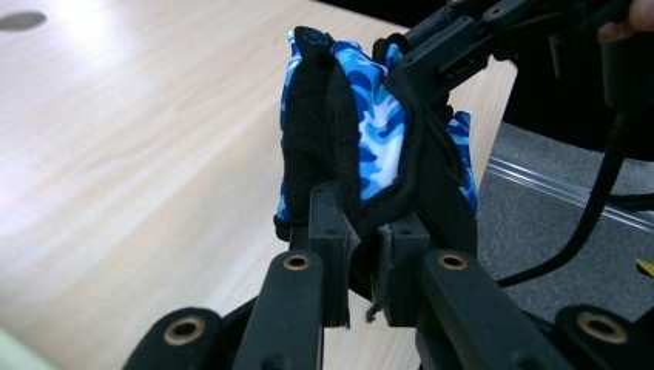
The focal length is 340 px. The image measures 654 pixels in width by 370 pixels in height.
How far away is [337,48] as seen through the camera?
116 mm

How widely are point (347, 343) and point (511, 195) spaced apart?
3.847 ft

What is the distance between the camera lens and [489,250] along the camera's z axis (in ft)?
3.350

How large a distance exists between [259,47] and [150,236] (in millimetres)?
245

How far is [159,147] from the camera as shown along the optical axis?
259mm

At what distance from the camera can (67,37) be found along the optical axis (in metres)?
0.349

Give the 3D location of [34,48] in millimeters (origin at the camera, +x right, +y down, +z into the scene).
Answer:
(-292, -137, 332)

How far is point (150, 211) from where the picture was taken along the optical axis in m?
0.221

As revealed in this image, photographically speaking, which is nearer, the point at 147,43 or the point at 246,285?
the point at 246,285

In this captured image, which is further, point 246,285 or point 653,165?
point 653,165

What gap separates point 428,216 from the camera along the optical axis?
0.087 metres

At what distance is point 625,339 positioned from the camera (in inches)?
2.01

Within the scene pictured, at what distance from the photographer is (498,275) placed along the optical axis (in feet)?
3.179

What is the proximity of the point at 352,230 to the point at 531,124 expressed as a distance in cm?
135.9

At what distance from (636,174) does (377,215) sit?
168.1 centimetres

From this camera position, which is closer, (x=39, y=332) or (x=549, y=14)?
(x=549, y=14)

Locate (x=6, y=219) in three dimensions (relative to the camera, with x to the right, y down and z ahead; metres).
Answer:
(-0.201, 0.022, 0.209)
